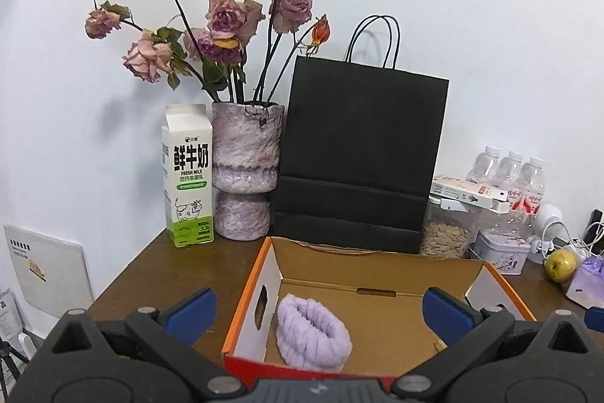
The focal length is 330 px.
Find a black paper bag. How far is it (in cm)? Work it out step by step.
Position in the image: (356, 164)
Edge pixels: (280, 144), (434, 170)
Size in pixels = sqrt((434 - 280)^2 + (170 - 144)^2) = 156 px
Physical size: about 25.4 cm
Distance = focal length * physical size / size in pixels = 330 * 25.4 / 156 = 53.7 cm
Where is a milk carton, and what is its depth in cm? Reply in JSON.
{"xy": [188, 177], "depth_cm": 48.0}
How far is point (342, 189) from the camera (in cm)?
53.0
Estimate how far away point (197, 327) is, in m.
0.116
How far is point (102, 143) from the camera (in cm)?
61.7
